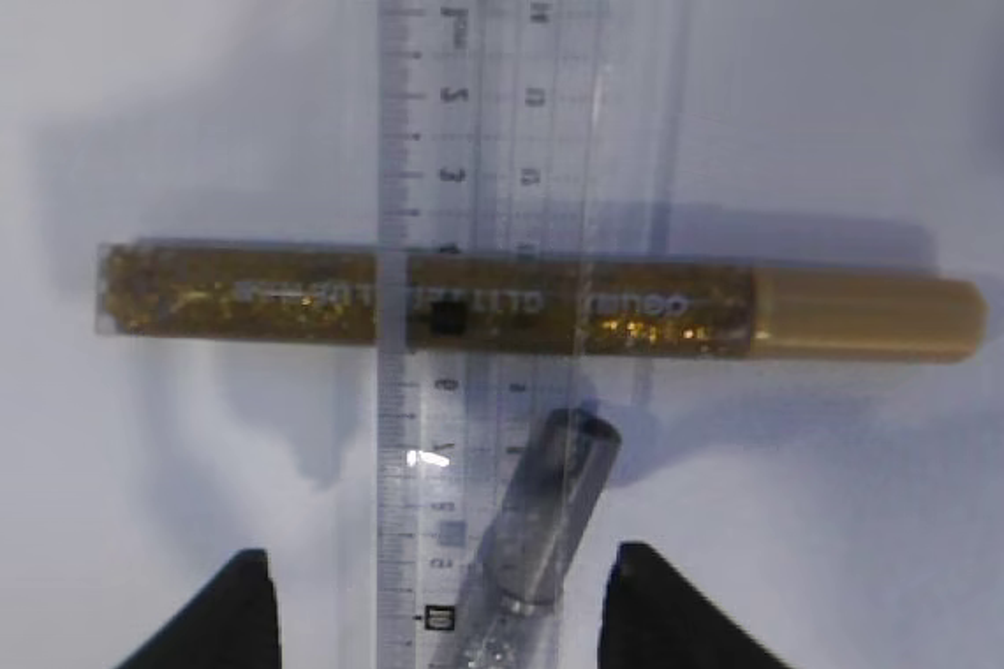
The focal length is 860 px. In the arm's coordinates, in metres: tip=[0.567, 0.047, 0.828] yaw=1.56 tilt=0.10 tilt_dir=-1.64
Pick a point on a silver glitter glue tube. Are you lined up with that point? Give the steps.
Silver glitter glue tube: pixel (529, 546)
Spot straight below the gripper: (445, 504)
Offset right in the image ~ 0.013 m
Offset up in the image ~ -0.008 m
Image right, in the arm's axes = (cos(yaw), sin(yaw)) = (cos(1.56), sin(1.56)) = (0.011, 1.000)
Image up, in the arm's axes = (-sin(yaw), cos(yaw)) = (-1.000, 0.011)
Move = offset right * image right + offset up * image up = 0.013 * (0.011, 1.000) + (-0.008) * (-1.000, 0.011) = (0.008, 0.013) m
New position = tip + move = (0.567, 0.047) + (0.008, 0.013) = (0.575, 0.060) m
Length of the move = sqrt(0.008**2 + 0.013**2) = 0.015 m
Lined up (within 0.02 m)? 0.015 < 0.02, so yes
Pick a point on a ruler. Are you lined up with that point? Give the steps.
Ruler: pixel (488, 80)
Spot straight below the gripper: (445, 504)
Offset right in the image ~ 0.005 m
Offset up in the image ~ 0.063 m
Image right, in the arm's axes = (cos(yaw), sin(yaw)) = (cos(1.56), sin(1.56)) = (0.011, 1.000)
Image up, in the arm's axes = (-sin(yaw), cos(yaw)) = (-1.000, 0.011)
Move = offset right * image right + offset up * image up = 0.005 * (0.011, 1.000) + 0.063 * (-1.000, 0.011) = (-0.063, 0.006) m
New position = tip + move = (0.567, 0.047) + (-0.063, 0.006) = (0.504, 0.053) m
Length of the move = sqrt((-0.063)**2 + 0.006**2) = 0.063 m
Lined up (within 0.02 m)? 0.063 >= 0.02, so no
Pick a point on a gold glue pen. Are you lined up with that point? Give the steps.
Gold glue pen: pixel (548, 307)
Spot straight below the gripper: (445, 504)
Offset right in the image ~ 0.015 m
Offset up in the image ~ 0.032 m
Image right, in the arm's axes = (cos(yaw), sin(yaw)) = (cos(1.56), sin(1.56)) = (0.011, 1.000)
Image up, in the arm's axes = (-sin(yaw), cos(yaw)) = (-1.000, 0.011)
Move = offset right * image right + offset up * image up = 0.015 * (0.011, 1.000) + 0.032 * (-1.000, 0.011) = (-0.032, 0.015) m
New position = tip + move = (0.567, 0.047) + (-0.032, 0.015) = (0.535, 0.062) m
Length of the move = sqrt((-0.032)**2 + 0.015**2) = 0.035 m
Lined up (within 0.02 m)? 0.035 >= 0.02, so no
